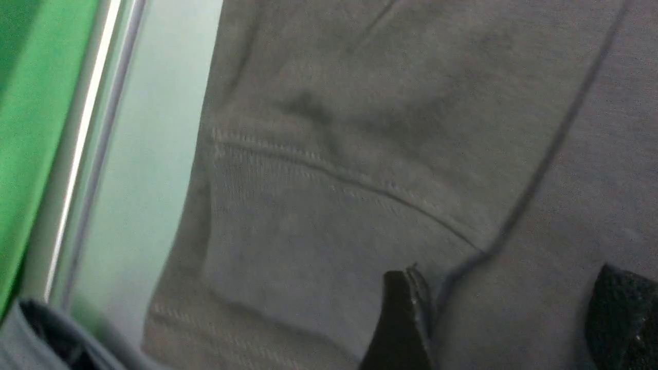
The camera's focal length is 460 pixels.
What's the depth of the stitched sleeve cuff at (308, 154) in this frame?
A) 67.2 centimeters B) 24.2 centimeters C) 14.5 centimeters D) 40.3 centimeters
C)
Range to the surface at (613, 164)?
A) 2.8 centimeters B) 11.6 centimeters C) 7.2 centimeters D) 4.4 centimeters
B)
what is distance of the surface at (39, 30) to the camera
A) 7.2 centimeters B) 17.7 centimeters C) 4.6 centimeters D) 11.3 centimeters
B)
the camera and the surface at (4, 274) less than 33 centimeters apart?
A) No B) Yes
B)
The stitched sleeve cuff at (308, 154) to the surface at (613, 164), how far?
A) 15.5 centimeters B) 2.3 centimeters C) 8.2 centimeters D) 4.4 centimeters
C)
